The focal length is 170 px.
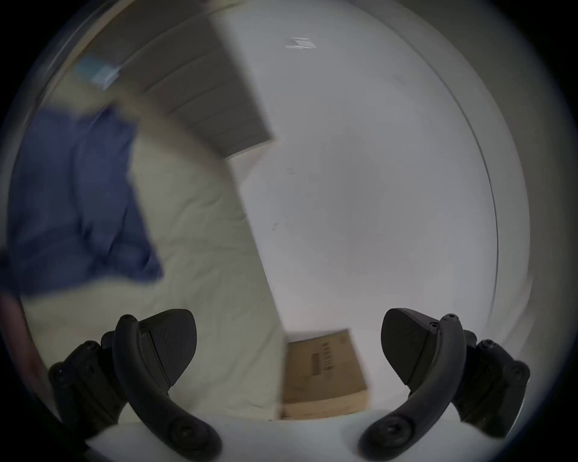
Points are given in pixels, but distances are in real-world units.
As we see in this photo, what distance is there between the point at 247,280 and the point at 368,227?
0.85 m

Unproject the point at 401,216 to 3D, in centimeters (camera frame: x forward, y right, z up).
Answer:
(108.6, 82.5, 11.6)

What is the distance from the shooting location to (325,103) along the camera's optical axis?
1.08 m

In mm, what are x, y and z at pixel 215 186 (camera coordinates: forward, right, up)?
(738, -346, 212)

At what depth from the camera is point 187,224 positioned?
1.491 feet

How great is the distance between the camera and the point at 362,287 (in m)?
1.13

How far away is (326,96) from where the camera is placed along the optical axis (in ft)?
3.54

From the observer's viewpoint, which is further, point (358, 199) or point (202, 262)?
point (358, 199)

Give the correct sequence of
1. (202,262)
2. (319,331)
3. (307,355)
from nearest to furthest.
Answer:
(202,262) < (307,355) < (319,331)

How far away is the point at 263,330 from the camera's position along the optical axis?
2.493 feet

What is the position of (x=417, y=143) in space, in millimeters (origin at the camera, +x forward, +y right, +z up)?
(1042, 1070, 738)

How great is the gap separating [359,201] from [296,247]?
539 millimetres

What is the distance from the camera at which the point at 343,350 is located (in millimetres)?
969

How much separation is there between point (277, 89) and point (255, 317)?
162.1 centimetres

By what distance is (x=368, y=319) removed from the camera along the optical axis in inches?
44.72

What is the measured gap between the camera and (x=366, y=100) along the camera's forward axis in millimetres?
1056

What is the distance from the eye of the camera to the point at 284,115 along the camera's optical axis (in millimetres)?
1109

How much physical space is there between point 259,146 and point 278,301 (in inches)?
44.62

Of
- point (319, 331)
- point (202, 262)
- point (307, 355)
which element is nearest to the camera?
point (202, 262)

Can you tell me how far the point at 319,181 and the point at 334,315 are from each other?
3.207 ft

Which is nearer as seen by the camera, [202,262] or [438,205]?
[202,262]

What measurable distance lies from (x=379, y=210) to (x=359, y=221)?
0.589ft

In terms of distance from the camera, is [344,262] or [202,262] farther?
[344,262]
